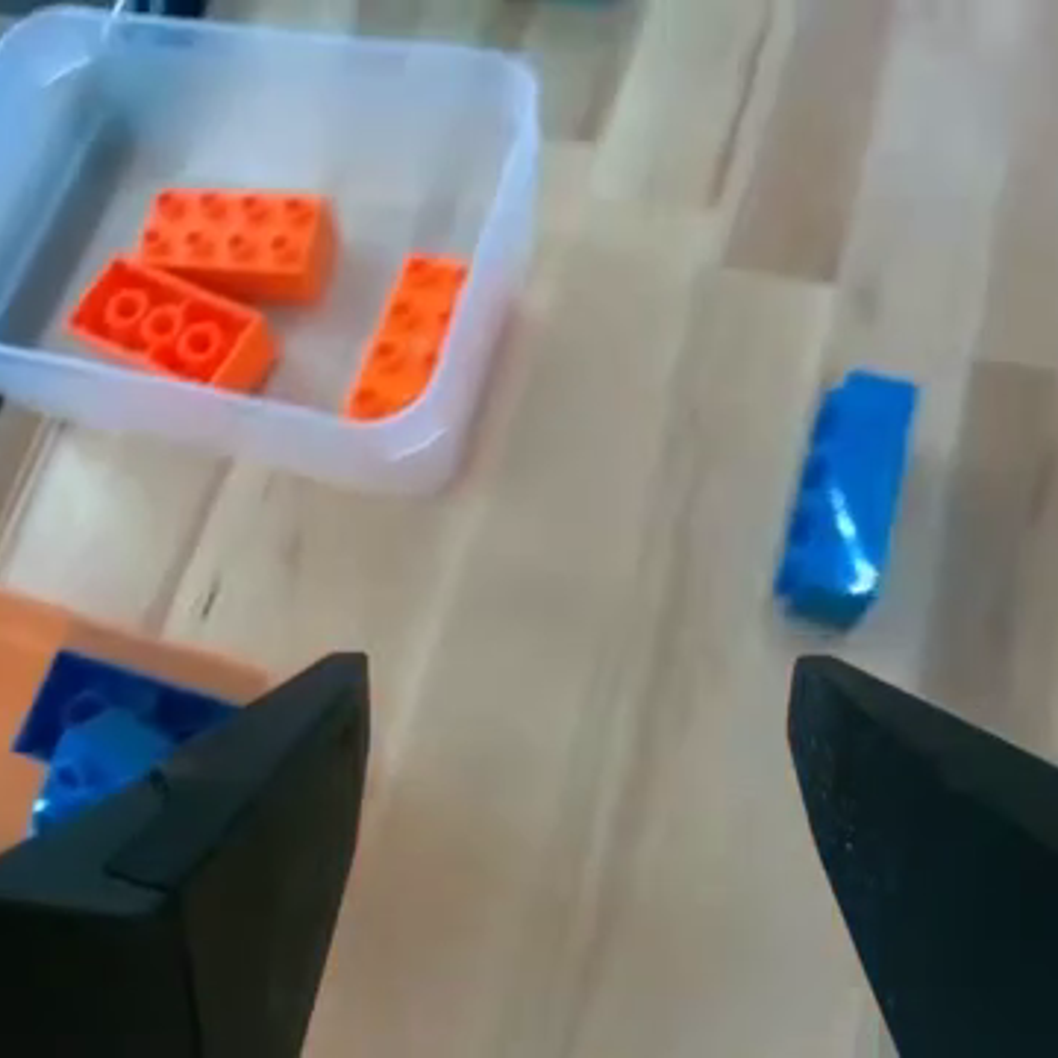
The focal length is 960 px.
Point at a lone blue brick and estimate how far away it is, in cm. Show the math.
Position in the image: (847, 498)
Endpoints: (820, 625), (873, 375)
Apparent span = √((873 − 820)² + (625 − 375)²) = 256 px
Actual span ≈ 7.1 cm
Depth = focal length × actual span ÷ apparent span = 960 × 7.1 ÷ 256 = 26.6 cm
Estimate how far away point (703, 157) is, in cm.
33.6
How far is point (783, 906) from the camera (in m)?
0.253
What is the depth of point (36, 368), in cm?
27.9
